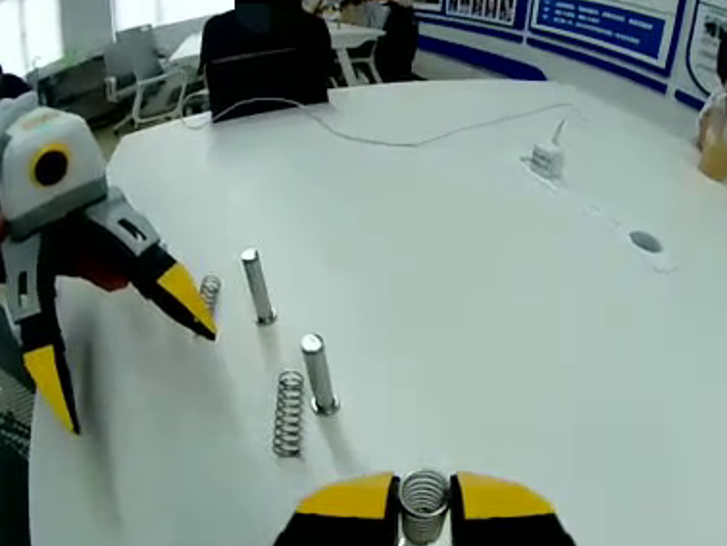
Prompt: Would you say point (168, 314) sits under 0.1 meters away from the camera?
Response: No.

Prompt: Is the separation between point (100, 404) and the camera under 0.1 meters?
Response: No.

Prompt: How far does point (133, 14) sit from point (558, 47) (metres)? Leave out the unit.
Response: 4.16

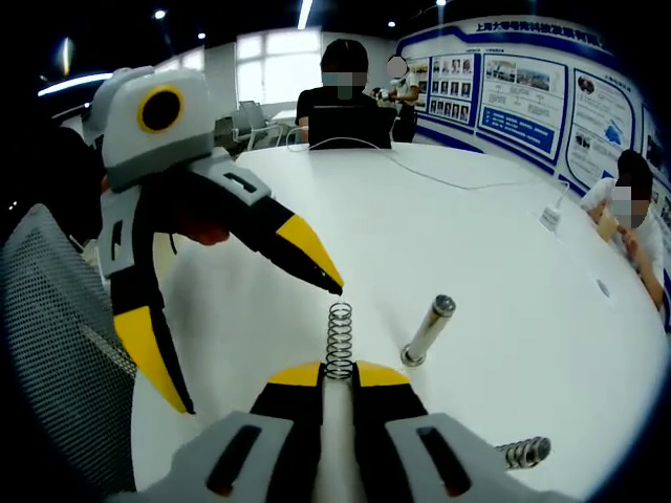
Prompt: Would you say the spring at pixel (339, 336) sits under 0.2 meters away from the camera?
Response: Yes.

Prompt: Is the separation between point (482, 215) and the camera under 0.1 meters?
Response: No.

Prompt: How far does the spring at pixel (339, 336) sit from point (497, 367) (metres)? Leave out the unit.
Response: 0.12

